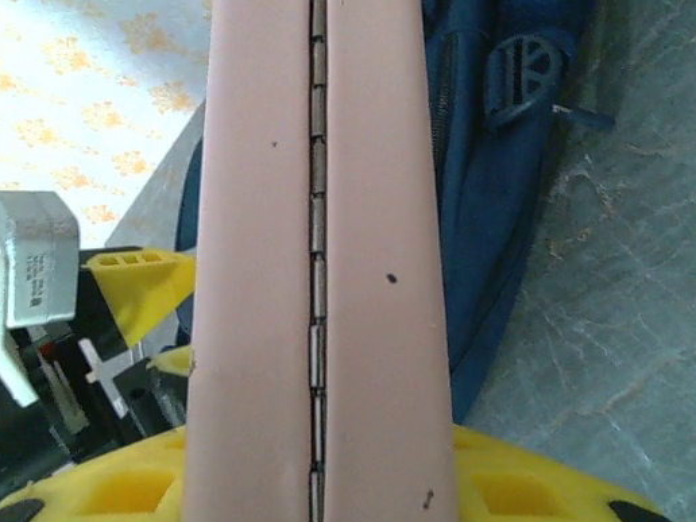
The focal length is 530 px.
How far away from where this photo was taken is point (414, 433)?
0.187ft

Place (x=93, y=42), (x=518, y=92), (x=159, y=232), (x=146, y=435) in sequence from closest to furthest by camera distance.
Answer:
(x=146, y=435) < (x=518, y=92) < (x=93, y=42) < (x=159, y=232)

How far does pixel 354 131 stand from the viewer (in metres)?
0.066

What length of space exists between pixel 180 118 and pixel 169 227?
14.4 centimetres

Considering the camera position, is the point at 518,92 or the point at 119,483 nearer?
the point at 119,483

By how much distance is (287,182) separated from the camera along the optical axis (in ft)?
0.209

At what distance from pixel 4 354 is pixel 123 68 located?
490 mm

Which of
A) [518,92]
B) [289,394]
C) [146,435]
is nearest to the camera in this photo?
[289,394]

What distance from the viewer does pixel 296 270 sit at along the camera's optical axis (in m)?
0.061

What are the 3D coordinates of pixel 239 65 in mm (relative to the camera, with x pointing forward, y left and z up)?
(68, 14, 26)

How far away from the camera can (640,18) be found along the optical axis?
237 mm

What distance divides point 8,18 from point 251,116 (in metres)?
0.608

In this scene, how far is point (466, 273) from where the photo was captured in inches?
9.71

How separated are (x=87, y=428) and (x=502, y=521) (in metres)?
0.200

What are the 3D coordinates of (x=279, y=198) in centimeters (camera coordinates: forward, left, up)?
(6.3, 0.8, 0.7)

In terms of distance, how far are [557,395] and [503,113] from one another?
0.421ft

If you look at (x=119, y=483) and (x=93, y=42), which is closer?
(x=119, y=483)

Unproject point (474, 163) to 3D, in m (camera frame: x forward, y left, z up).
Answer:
(0.251, -0.059, 0.046)

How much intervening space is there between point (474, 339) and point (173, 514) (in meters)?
0.209

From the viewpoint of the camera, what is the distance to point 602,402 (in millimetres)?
222

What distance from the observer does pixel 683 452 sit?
0.650 feet

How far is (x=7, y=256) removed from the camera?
180mm

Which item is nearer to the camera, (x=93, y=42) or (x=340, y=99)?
(x=340, y=99)
